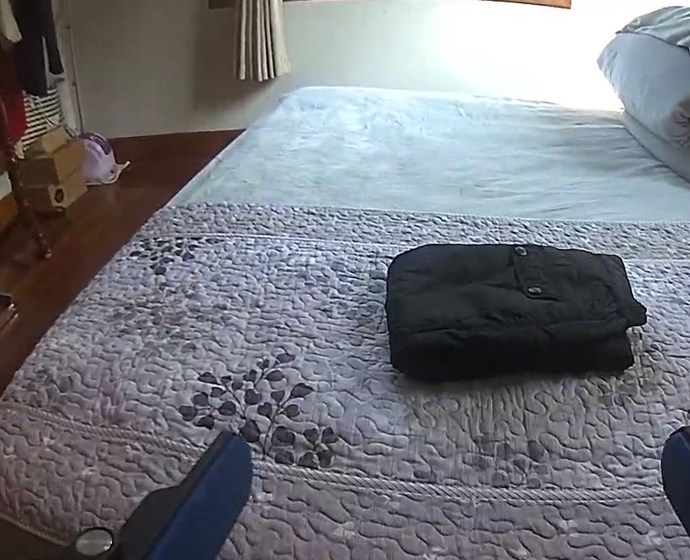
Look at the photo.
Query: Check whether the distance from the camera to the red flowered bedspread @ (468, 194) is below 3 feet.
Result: Red flowered bedspread not visible.
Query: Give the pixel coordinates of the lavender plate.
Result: Not in view.
